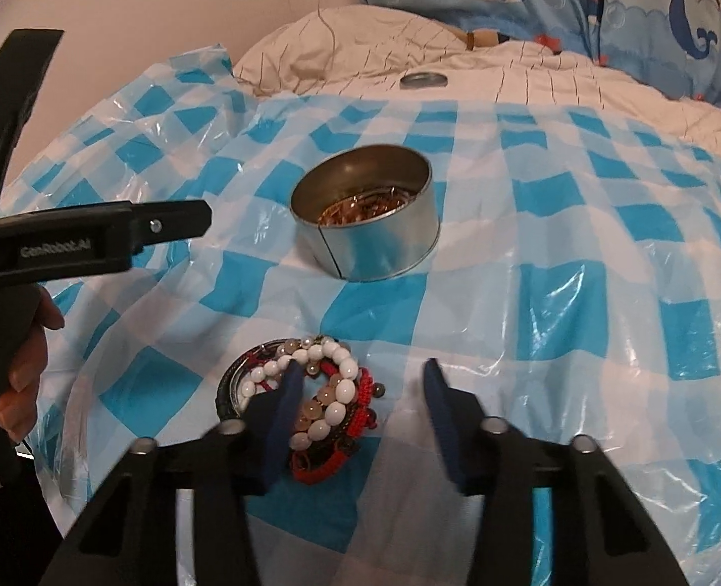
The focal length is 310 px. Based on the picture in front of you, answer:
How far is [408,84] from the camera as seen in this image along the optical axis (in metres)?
0.516

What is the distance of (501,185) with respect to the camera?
223 mm

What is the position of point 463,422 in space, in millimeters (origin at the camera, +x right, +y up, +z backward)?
(29, -37, -80)

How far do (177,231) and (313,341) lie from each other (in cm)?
8.3

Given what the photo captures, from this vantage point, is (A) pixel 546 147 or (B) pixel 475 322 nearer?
(B) pixel 475 322

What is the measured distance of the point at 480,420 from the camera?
8.1 cm

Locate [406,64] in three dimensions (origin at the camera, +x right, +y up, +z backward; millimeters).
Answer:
(115, 575, -623)

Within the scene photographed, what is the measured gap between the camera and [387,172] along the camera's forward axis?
9.02 inches

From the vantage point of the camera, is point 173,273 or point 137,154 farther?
point 137,154

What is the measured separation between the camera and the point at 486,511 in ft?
0.157

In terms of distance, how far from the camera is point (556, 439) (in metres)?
0.101

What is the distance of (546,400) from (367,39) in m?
0.930

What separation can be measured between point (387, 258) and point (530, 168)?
16.2cm

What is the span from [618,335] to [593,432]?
0.054 m

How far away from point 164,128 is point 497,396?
48.5cm

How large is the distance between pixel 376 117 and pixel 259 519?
0.440 m

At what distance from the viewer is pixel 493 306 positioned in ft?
0.499

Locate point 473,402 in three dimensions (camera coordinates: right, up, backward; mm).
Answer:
(36, -35, -90)

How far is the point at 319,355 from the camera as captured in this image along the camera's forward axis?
0.144m

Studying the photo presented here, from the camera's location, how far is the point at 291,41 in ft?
1.856

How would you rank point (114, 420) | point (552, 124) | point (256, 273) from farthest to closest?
point (552, 124), point (256, 273), point (114, 420)

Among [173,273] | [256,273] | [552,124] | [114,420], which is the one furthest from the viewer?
[552,124]

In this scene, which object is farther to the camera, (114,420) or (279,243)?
(279,243)
